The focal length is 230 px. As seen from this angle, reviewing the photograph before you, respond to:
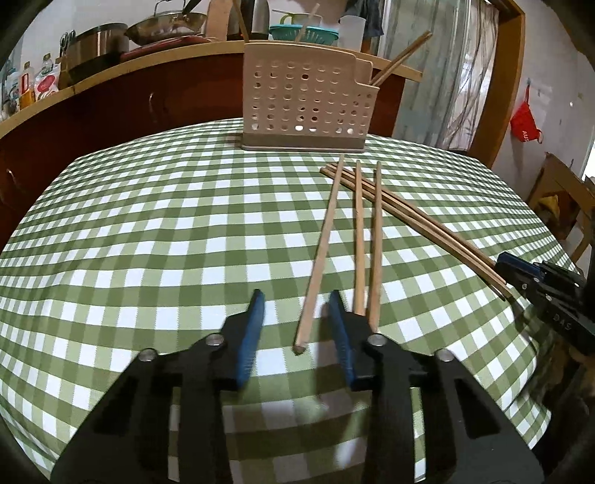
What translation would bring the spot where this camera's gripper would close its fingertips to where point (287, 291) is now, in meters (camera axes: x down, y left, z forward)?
(-0.004, 0.006, 0.006)

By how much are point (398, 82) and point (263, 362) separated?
788 mm

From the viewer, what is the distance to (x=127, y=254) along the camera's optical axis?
139mm

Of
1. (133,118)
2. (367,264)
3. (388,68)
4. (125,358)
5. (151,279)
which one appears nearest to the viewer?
(125,358)

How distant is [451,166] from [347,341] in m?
0.45

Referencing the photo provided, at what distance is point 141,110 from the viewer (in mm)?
483

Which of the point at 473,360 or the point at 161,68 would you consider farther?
the point at 161,68

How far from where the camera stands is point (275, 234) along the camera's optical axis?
0.17m

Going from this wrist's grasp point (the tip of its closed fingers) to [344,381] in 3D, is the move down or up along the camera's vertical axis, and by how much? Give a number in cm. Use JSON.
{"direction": "down", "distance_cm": 3.7}

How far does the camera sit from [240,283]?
137 mm

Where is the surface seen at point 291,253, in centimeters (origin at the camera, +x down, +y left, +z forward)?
(0.9, 0.4, 16.0)

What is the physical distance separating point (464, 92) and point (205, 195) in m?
2.15

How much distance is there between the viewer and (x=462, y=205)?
0.826 feet

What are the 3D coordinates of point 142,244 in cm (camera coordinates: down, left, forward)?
(0.3, 12.0, 14.9)

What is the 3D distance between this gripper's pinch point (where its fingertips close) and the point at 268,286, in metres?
0.02

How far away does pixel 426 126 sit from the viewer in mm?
1416

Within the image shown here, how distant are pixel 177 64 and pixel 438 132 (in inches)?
67.71

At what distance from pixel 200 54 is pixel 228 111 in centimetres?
19.9

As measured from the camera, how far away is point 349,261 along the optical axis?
0.16m

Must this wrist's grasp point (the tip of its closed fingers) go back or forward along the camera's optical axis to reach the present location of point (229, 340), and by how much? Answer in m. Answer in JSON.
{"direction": "back", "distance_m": 0.050}

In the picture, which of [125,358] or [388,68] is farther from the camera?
[388,68]

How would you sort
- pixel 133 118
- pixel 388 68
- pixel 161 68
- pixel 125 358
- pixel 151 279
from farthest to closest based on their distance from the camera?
pixel 133 118
pixel 161 68
pixel 388 68
pixel 151 279
pixel 125 358

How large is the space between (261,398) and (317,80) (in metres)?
0.31

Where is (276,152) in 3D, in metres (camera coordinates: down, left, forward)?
(-0.118, 0.027, 0.289)

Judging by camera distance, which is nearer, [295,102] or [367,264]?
[367,264]

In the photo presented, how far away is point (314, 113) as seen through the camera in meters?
0.26

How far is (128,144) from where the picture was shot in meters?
0.31
